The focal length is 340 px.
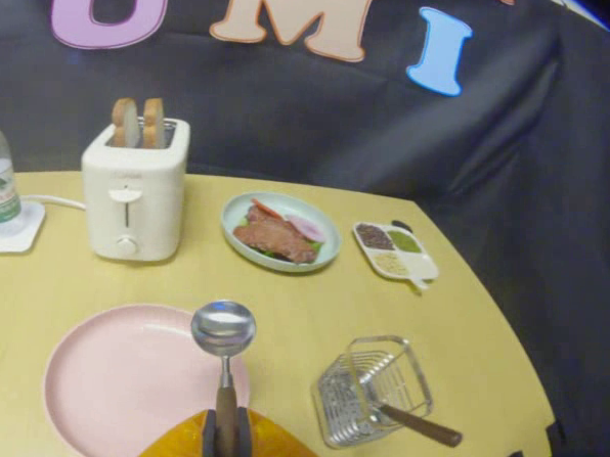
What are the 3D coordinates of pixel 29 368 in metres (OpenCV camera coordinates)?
(-0.290, 0.163, 0.236)

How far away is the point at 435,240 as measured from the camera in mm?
778

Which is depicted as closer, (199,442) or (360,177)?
(199,442)

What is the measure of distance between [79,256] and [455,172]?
96.2 centimetres

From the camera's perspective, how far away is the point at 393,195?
3.117 ft

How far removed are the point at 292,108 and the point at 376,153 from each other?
25.7cm

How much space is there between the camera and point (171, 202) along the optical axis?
0.394m

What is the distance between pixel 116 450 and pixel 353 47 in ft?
3.000

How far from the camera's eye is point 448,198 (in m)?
0.989

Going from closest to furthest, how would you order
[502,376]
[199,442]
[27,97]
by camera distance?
[199,442], [502,376], [27,97]

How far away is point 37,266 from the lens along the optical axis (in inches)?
13.95

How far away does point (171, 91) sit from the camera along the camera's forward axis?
65.3 centimetres

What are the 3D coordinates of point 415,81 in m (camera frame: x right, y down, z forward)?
(0.299, -0.438, 0.751)

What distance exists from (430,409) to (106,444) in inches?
12.09

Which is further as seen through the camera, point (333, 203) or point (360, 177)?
point (360, 177)

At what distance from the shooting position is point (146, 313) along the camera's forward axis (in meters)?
0.338

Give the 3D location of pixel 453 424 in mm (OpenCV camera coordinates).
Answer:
(220, 279, 343)

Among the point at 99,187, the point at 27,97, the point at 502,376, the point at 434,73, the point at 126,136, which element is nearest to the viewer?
the point at 99,187

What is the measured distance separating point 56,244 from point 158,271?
0.563ft

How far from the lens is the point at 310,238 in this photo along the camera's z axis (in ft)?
1.899

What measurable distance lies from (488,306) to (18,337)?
2.600 feet

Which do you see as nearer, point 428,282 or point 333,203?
point 428,282

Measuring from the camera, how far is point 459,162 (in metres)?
0.899
